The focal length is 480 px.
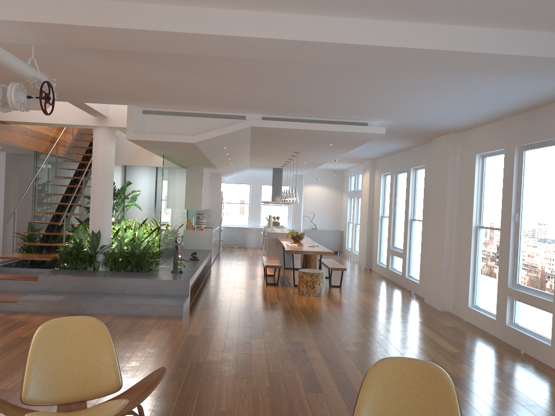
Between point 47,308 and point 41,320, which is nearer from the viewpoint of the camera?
point 41,320

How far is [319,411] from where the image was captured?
140 inches

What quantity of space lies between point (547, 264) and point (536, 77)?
6.87ft

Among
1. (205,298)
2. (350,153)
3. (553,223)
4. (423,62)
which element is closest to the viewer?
(423,62)

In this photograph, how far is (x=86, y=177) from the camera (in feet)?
31.0

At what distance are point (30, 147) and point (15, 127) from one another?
0.62m

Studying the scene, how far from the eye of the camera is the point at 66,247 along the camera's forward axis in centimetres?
731

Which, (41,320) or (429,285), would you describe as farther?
(429,285)

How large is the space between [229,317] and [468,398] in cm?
322

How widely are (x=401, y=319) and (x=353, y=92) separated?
10.9 ft

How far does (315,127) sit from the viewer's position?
21.0ft

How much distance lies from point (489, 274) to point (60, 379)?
5.34m

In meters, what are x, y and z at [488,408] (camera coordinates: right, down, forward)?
(1.65, 1.57, 3.76)

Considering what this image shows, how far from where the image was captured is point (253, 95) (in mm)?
5298

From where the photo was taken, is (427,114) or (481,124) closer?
(427,114)

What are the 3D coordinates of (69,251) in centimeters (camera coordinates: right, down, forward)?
(-314, 65, 725)

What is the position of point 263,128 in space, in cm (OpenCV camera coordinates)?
(-19, -107, 645)

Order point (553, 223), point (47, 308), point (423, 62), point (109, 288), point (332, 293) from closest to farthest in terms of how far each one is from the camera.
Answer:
point (423, 62), point (553, 223), point (47, 308), point (109, 288), point (332, 293)

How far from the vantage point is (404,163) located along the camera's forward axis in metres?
9.73

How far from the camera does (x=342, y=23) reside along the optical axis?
3241 millimetres

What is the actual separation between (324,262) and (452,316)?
10.3 feet

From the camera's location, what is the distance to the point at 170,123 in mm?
6404

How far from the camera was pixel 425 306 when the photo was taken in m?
7.59
